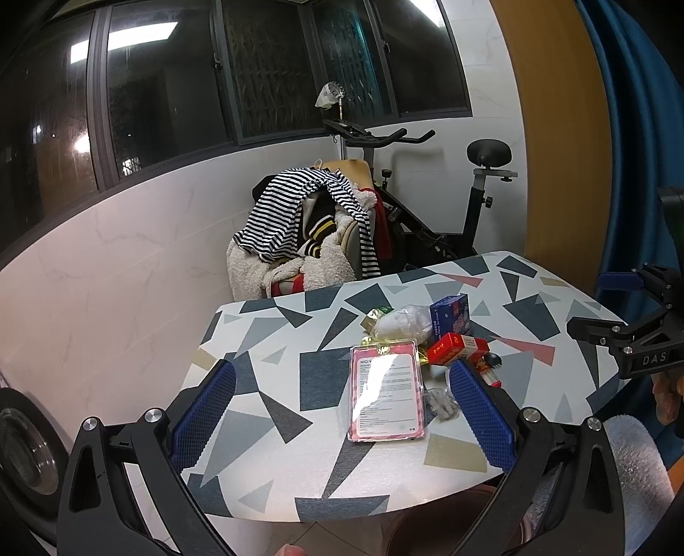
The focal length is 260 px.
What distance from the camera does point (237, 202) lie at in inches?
44.94

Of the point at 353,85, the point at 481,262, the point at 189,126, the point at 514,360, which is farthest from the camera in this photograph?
the point at 353,85

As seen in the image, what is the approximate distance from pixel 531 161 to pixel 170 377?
63.69 inches

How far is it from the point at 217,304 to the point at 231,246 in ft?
0.99

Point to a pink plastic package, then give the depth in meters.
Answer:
(387, 391), 0.355 meters

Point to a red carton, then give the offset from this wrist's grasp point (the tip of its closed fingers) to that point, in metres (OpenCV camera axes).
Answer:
(458,349), offset (0.167, 0.057, 0.209)

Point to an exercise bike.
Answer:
(470,205)

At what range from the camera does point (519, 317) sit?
1.502 feet

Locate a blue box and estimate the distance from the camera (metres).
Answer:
(451, 314), 0.390 metres

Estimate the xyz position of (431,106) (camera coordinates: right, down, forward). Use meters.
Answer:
(0.527, -1.024, 1.192)

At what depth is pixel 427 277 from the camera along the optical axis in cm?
68.7

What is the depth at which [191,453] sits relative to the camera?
66 mm

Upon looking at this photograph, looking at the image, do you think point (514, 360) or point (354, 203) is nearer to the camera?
point (514, 360)

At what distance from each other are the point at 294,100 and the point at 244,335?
166.6 centimetres

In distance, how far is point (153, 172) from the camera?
33.68 inches

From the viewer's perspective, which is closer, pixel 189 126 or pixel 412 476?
pixel 412 476

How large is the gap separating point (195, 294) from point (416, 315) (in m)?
1.01

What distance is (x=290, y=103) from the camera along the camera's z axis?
147.7 cm

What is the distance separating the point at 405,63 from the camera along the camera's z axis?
1.12 metres

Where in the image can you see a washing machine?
(26, 453)

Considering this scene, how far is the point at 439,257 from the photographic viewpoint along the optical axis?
1.20 meters

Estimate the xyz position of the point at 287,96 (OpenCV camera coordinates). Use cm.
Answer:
(-35.9, -128.6, 144.5)

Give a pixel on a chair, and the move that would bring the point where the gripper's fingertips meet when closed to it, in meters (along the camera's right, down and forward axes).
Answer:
[350, 243], offset (0.035, -0.168, 0.729)
